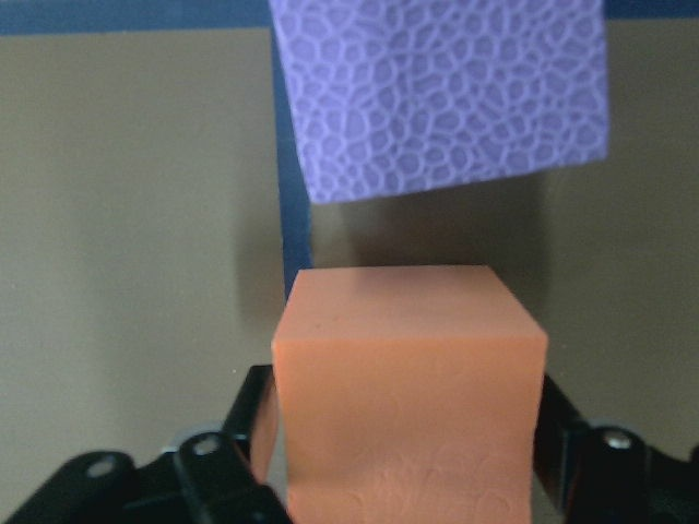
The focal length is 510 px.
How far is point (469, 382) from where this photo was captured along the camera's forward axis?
0.114 meters

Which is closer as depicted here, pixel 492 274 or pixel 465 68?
pixel 465 68

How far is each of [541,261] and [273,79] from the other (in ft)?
0.335

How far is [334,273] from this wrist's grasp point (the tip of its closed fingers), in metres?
0.039

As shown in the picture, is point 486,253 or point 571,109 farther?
point 486,253

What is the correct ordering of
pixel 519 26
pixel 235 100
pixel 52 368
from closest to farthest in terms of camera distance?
pixel 519 26, pixel 235 100, pixel 52 368

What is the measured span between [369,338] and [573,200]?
89 millimetres

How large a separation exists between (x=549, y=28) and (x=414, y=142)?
3.1 centimetres

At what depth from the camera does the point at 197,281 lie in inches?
6.81

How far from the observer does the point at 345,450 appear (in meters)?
0.120

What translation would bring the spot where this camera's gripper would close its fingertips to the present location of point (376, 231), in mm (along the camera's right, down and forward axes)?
(-6, -48, 7)

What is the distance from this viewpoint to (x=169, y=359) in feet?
0.594

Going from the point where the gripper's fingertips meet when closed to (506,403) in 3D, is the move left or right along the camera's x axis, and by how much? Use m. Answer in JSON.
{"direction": "right", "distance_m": 0.022}

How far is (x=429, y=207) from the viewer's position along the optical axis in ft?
0.536

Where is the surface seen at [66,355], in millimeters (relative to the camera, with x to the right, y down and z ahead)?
(-105, 34, 182)

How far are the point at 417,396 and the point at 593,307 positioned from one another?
8.6 centimetres

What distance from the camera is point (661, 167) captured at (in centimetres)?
15.7

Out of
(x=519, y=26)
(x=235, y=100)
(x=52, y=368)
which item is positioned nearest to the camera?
(x=519, y=26)

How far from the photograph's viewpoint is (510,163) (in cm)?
9.7

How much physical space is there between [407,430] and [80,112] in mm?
137

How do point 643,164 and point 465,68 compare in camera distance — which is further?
point 643,164

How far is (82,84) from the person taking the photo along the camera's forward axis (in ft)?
0.517

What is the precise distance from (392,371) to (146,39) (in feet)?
0.402

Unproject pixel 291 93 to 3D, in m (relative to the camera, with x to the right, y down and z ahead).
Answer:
(-0.013, -0.031, 0.095)

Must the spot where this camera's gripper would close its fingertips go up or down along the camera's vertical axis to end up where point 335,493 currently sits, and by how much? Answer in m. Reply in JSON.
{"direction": "down", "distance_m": 0.018}

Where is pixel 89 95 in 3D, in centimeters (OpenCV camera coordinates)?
(-8.4, -5.1, 15.9)

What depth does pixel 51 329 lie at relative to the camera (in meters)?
0.180
